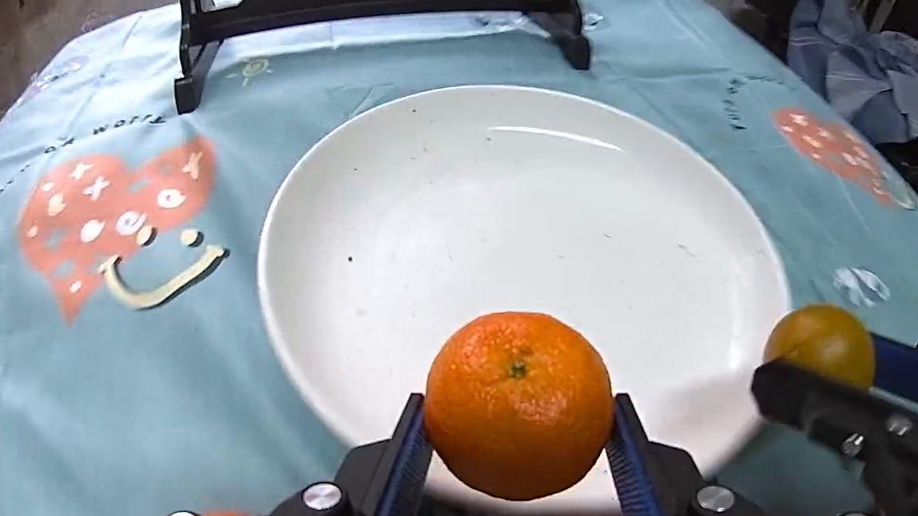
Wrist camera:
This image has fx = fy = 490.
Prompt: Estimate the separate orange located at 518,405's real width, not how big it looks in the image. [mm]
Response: 42

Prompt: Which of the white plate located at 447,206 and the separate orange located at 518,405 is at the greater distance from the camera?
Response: white plate

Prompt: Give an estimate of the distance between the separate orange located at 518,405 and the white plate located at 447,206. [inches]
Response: 7.3

